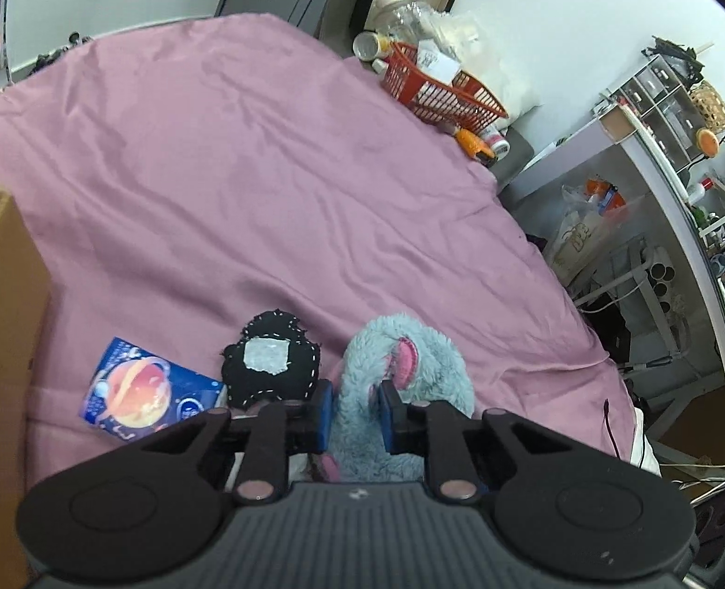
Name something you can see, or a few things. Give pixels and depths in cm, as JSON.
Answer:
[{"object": "red basket", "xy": [437, 88], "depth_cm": 42.8}, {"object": "black stitched plush", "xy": [269, 363], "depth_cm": 17.6}, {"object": "planet-print booklet", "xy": [138, 391], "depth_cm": 14.0}, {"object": "mauve bedsheet", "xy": [250, 181], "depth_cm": 26.0}]

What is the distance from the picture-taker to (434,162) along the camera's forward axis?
0.391 meters

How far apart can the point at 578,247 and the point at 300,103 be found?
25.48 inches

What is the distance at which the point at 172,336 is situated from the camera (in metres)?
0.181

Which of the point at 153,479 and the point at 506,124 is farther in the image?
the point at 506,124

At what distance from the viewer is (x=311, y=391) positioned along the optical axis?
18.0cm

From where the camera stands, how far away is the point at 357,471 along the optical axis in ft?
0.463

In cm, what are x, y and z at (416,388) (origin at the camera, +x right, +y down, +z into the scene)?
(2.4, 4.2, 15.0)

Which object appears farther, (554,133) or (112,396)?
(554,133)

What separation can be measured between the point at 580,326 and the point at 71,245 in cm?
55.1

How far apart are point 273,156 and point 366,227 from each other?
10.5 centimetres

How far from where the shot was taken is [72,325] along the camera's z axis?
0.504 feet

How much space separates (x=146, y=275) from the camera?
0.187m

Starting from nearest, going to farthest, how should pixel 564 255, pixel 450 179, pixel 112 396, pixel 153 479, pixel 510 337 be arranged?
1. pixel 153 479
2. pixel 112 396
3. pixel 510 337
4. pixel 450 179
5. pixel 564 255

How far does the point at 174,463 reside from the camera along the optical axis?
0.197 feet

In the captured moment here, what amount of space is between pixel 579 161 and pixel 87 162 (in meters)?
0.575

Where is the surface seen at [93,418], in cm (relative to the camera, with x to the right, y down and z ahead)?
(-13.2, 6.0, 12.5)

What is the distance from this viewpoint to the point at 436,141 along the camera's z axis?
1.391 ft
